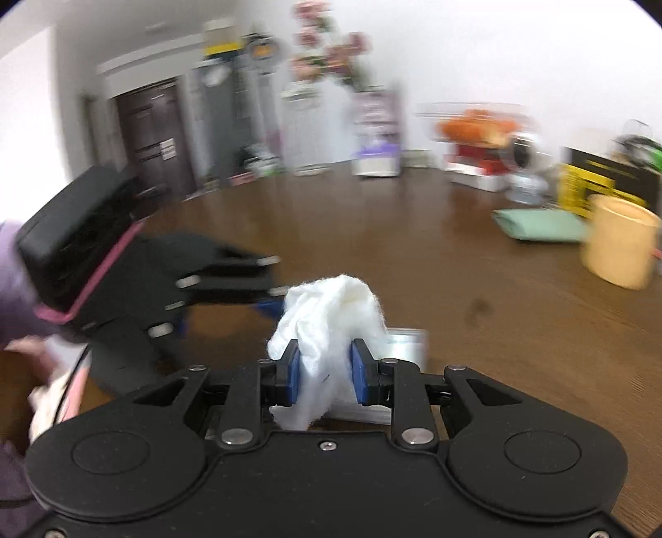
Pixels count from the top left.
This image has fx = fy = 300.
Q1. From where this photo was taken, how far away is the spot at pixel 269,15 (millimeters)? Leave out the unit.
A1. 1671

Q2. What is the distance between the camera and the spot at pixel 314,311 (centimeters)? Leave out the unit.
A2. 14.1

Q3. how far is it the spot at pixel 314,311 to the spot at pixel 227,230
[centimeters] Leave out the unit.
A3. 43.9

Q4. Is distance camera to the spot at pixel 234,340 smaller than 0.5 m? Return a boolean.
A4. true

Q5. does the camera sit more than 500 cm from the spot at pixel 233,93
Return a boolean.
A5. false

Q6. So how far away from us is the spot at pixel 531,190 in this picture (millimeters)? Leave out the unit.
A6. 468

